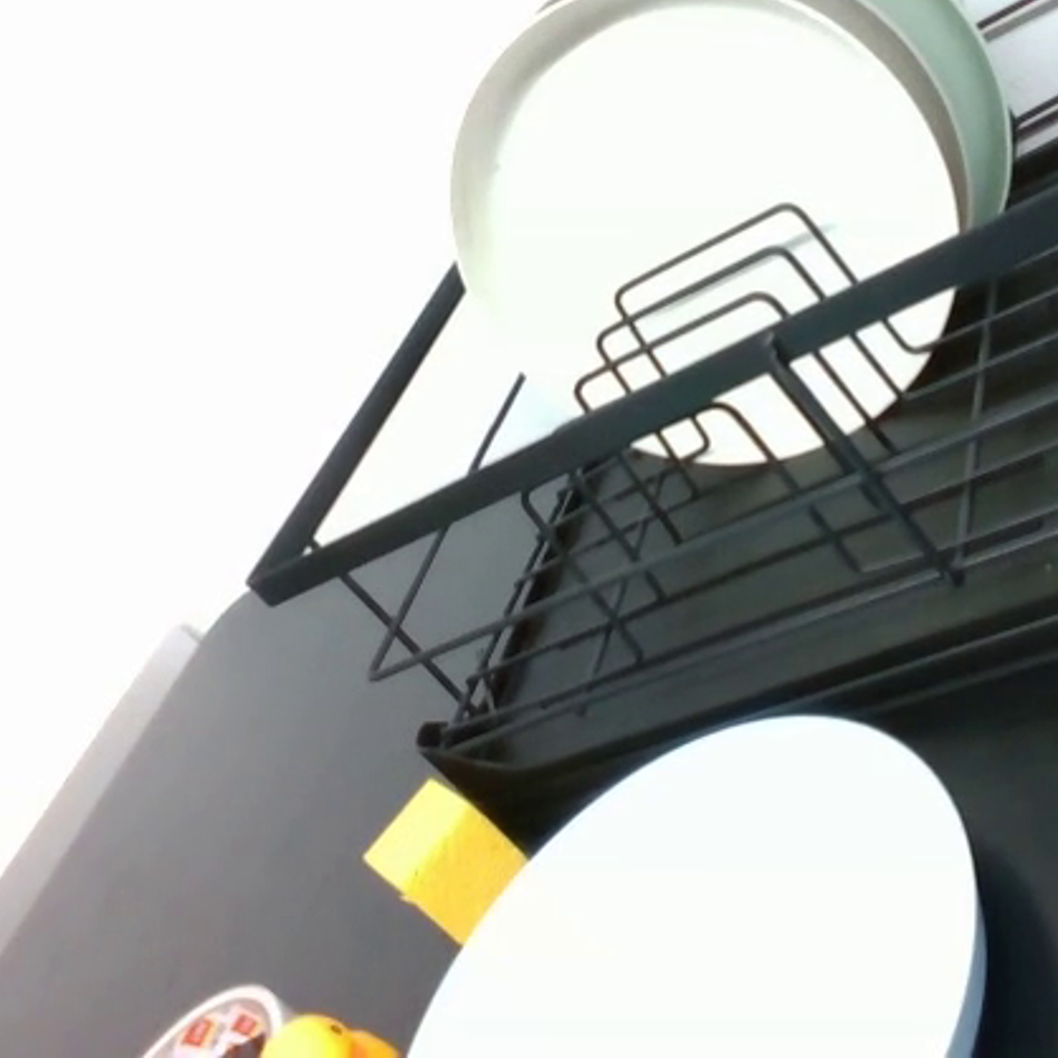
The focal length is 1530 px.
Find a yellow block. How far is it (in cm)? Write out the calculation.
Location: (444, 854)
Opposite edges: (410, 903), (482, 818)
Size in the image = sqrt((482 - 410)**2 + (903 - 818)**2) = 111 px
Real size ~ 3.6 cm
Depth = focal length * real size / size in the image = 1530 * 3.6 / 111 = 49.6 cm
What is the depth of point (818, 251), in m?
0.56
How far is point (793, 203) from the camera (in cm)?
54.9
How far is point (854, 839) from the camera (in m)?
0.44
